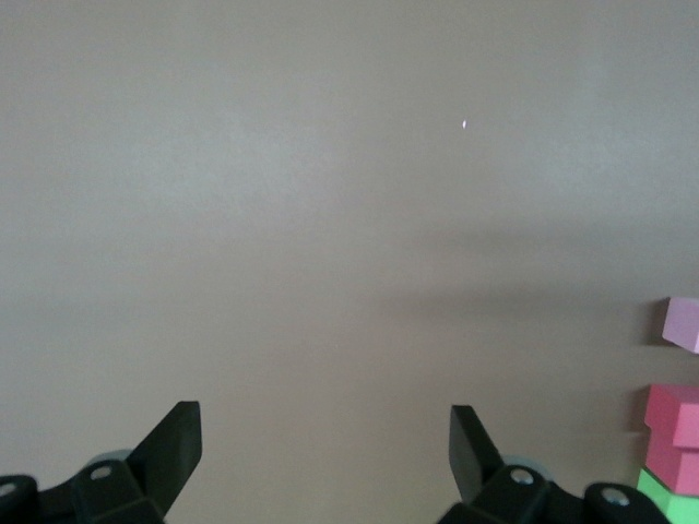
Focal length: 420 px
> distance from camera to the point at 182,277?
599 millimeters
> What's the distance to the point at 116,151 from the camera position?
573 millimeters
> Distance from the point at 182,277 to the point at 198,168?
154 millimeters
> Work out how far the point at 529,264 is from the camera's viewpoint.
580 millimeters
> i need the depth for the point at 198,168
573 millimeters
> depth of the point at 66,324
617 millimeters
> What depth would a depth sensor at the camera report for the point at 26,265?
604 millimeters
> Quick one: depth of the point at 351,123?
557 millimeters
